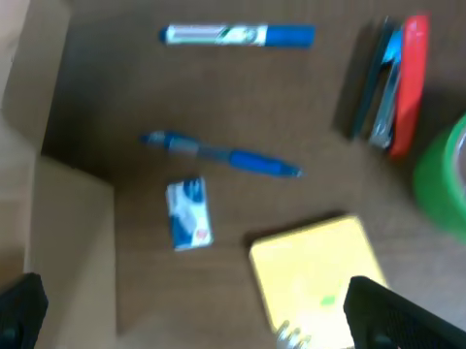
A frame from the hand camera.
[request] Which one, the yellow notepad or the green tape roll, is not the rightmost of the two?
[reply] The yellow notepad.
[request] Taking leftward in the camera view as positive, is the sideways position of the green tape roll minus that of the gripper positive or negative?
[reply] Negative.
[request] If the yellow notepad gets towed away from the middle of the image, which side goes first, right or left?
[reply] Right.
